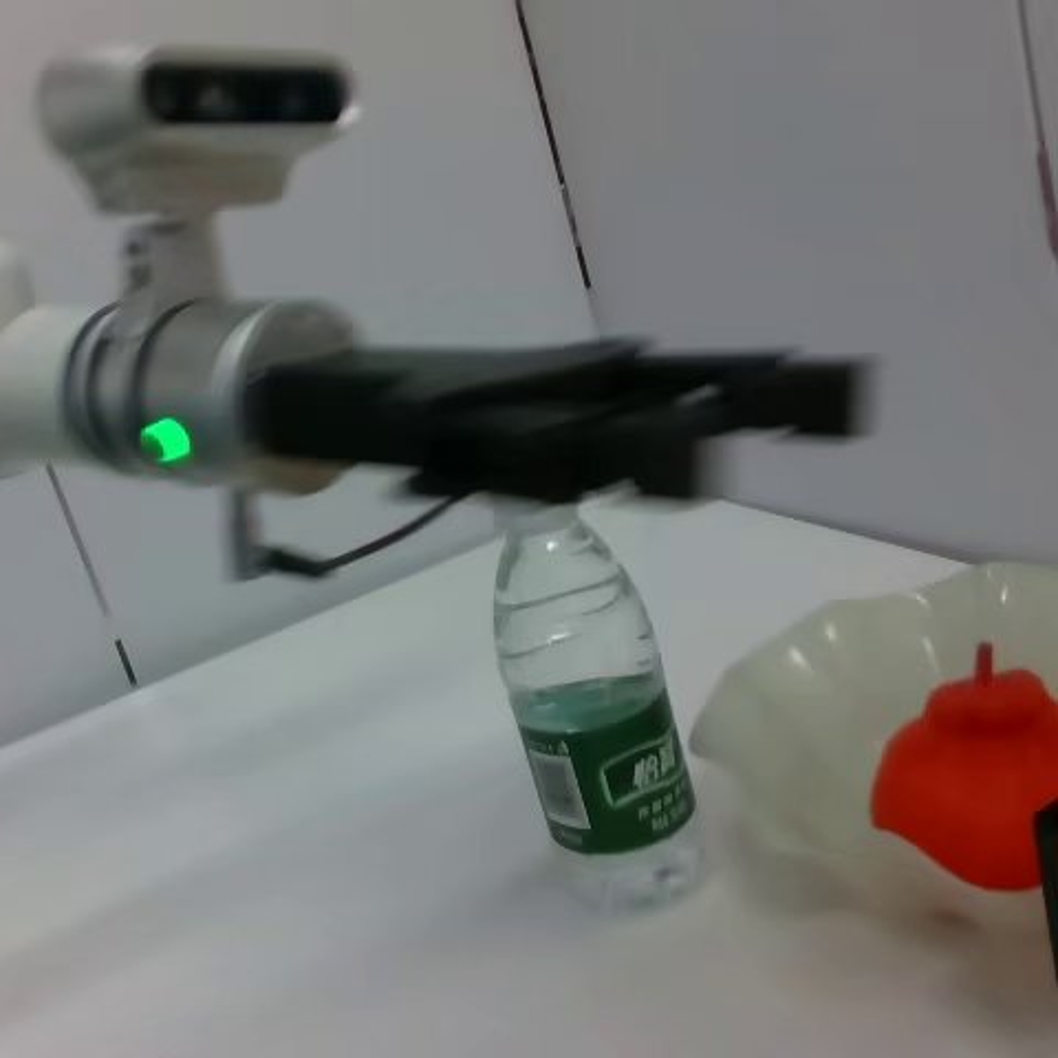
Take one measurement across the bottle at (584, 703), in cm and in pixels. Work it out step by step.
True size ≈ 5.6 cm
Opposite edges: (520, 720), (665, 684)
Size in the image = sqrt((665 - 520)^2 + (720 - 684)^2) = 149 px
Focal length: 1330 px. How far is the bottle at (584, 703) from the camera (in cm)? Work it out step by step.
Distance = focal length * true size / size in the image = 1330 * 5.6 / 149 = 50.0 cm
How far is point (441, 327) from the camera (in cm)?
94.9
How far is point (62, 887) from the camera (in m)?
0.678
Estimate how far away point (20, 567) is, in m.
0.894
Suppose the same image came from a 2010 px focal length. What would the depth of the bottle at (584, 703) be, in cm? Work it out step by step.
Distance = focal length * true size / size in the image = 2010 * 5.6 / 149 = 75.5 cm
